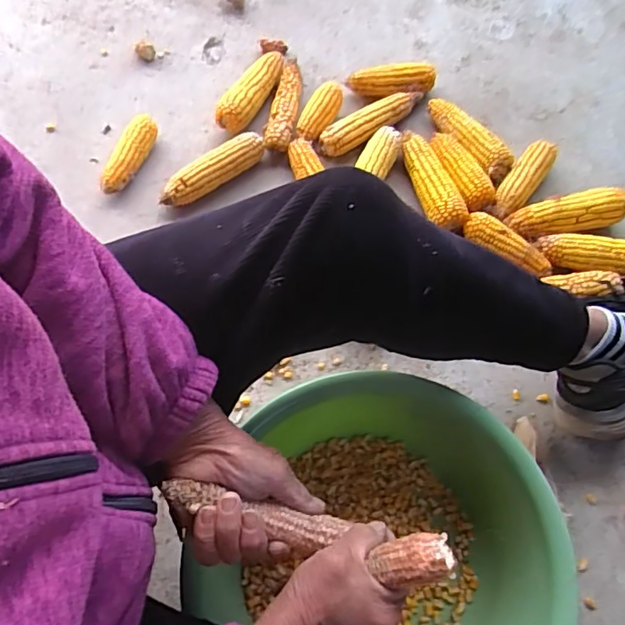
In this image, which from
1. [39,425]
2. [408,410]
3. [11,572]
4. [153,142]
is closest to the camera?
[11,572]

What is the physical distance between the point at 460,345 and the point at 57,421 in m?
0.403

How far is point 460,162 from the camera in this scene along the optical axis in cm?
75.4

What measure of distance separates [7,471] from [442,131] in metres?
0.761

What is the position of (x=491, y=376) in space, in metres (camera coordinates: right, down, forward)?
(0.231, 0.082, 0.680)

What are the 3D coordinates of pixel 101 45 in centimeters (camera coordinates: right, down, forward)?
(-36.0, -45.6, 90.0)

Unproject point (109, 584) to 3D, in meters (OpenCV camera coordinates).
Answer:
(-0.117, 0.157, 0.304)

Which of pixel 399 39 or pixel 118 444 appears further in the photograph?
pixel 399 39

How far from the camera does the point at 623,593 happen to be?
0.582m

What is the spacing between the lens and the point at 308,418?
1.848 feet

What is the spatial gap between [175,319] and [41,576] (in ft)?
0.645

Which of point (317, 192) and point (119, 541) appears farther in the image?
point (317, 192)

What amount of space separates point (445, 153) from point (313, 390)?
1.444ft

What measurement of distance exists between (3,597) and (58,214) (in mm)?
200

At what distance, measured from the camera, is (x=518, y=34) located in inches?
36.35

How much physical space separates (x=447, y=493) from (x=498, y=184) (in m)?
0.448

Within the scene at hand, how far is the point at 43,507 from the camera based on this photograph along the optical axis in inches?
7.87

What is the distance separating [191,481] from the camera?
1.210 ft

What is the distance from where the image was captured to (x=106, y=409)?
1.089 feet

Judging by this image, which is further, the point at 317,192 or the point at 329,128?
the point at 329,128

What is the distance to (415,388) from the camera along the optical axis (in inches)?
21.15

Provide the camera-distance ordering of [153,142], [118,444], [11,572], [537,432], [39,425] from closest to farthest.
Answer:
[11,572] < [39,425] < [118,444] < [537,432] < [153,142]

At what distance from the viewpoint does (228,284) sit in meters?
0.373
